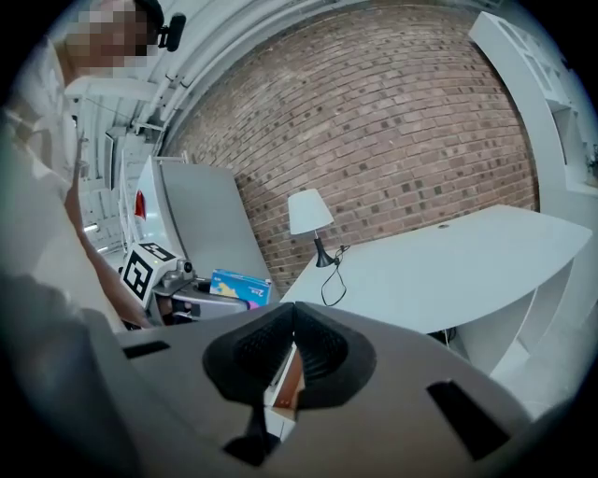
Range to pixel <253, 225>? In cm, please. Estimated at 105.6 cm.
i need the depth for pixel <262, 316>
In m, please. The camera is 0.077 m from pixel <262, 316>.
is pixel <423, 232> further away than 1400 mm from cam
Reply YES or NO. NO
